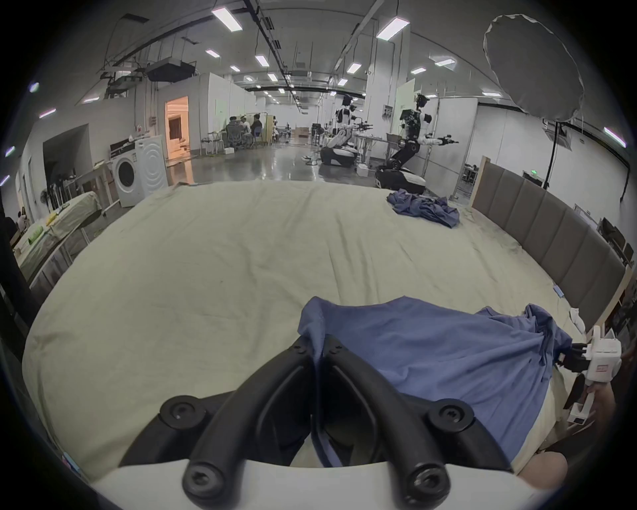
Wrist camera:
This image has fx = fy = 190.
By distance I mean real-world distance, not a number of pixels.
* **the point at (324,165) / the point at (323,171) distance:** 65.2 centimeters.
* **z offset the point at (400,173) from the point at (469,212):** 135.4 centimeters.
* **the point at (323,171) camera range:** 325.1 centimeters.
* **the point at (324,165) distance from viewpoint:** 376.9 centimeters.
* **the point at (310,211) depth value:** 59.3 centimeters.
